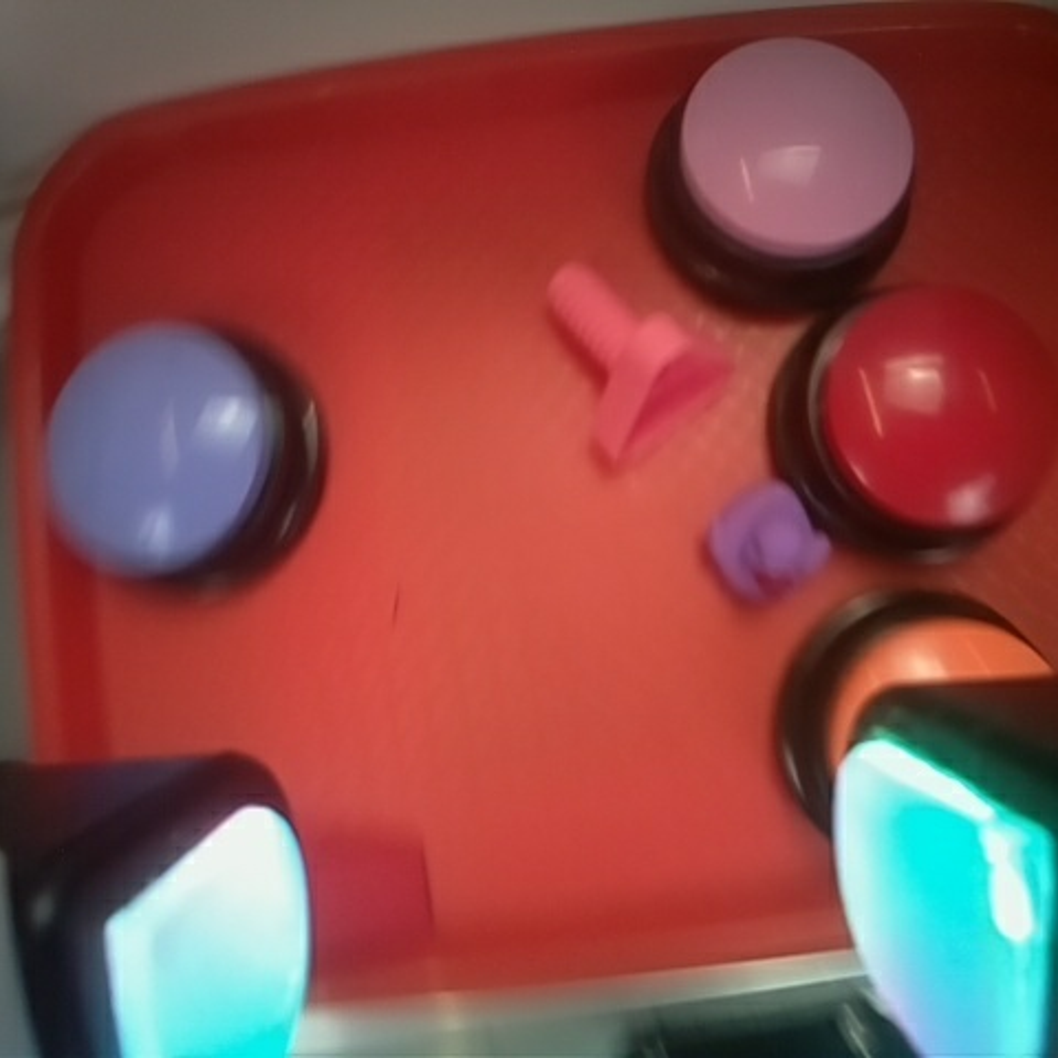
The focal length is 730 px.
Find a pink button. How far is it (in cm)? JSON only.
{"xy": [796, 133], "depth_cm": 20.9}
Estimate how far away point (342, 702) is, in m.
0.230
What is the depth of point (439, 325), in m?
0.242
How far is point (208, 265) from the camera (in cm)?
24.5
